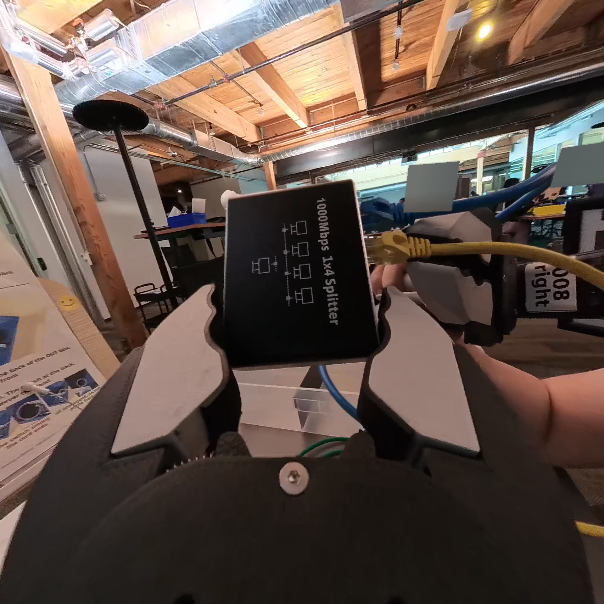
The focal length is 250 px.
i need the depth for the surface at (337, 342)
99 millimeters
Depth to the surface at (178, 67), please.
2314 millimeters
Work out how much farther the surface at (342, 48) lies from the camera than the surface at (96, 362) does.
3383 millimeters
From the camera's viewpoint, is the surface at (488, 86) closer in than the surface at (345, 225)?
no
